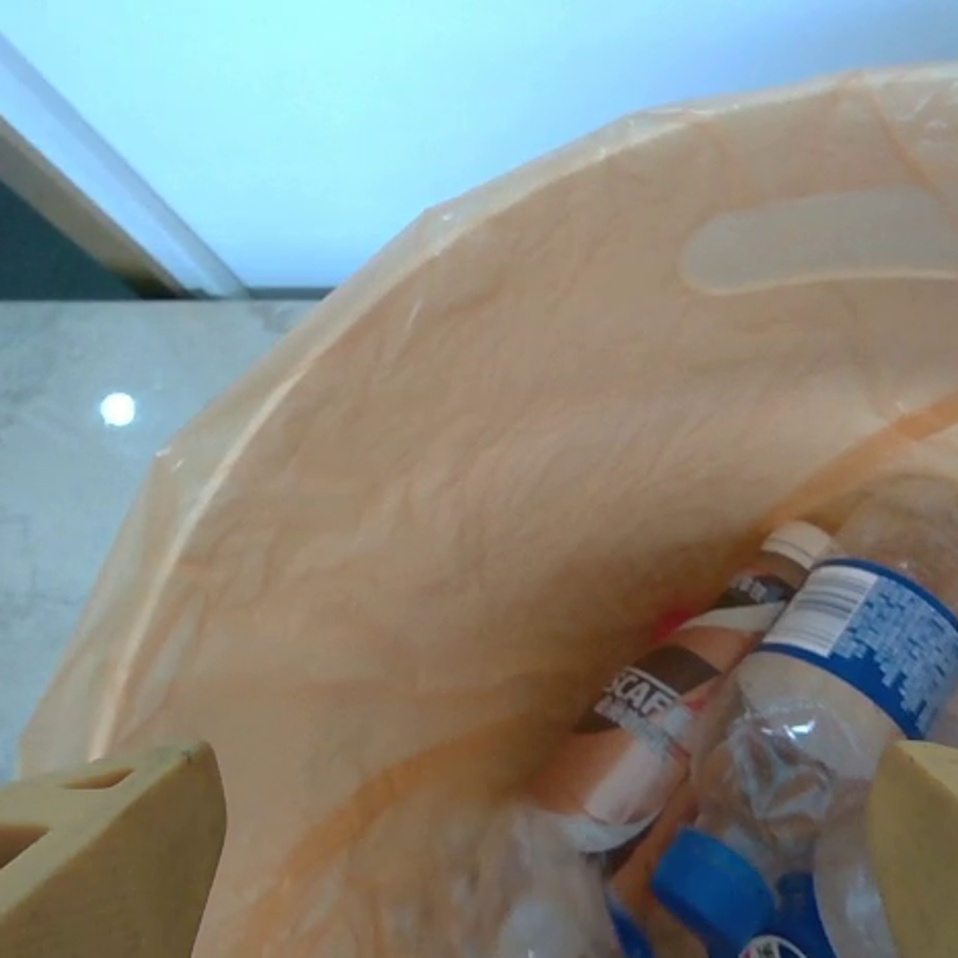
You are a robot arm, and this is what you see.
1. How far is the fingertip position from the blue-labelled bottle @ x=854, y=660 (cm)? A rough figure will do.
I estimate 16 centimetres.
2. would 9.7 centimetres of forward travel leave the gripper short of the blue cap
no
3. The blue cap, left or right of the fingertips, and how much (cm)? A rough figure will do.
4 centimetres to the right, more or less.
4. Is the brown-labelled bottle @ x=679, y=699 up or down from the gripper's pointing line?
Move down.
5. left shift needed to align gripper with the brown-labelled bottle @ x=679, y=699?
no
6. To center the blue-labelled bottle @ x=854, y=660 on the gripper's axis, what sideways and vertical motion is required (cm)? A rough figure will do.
Go 9 centimetres to the right and 7 centimetres down.
